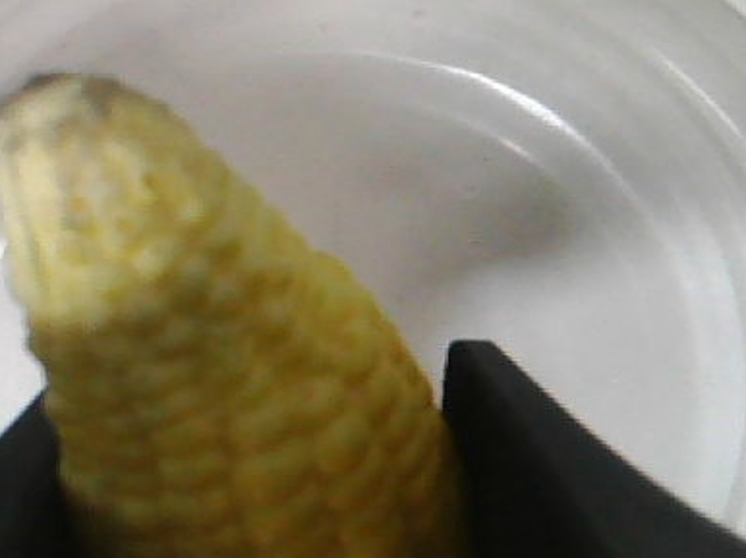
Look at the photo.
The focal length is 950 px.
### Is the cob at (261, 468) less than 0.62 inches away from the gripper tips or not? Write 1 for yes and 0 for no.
0

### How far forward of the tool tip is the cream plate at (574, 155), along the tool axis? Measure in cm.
Approx. 5.4 centimetres.

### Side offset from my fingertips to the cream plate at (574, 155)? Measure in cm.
Approximately 5.3 centimetres right.

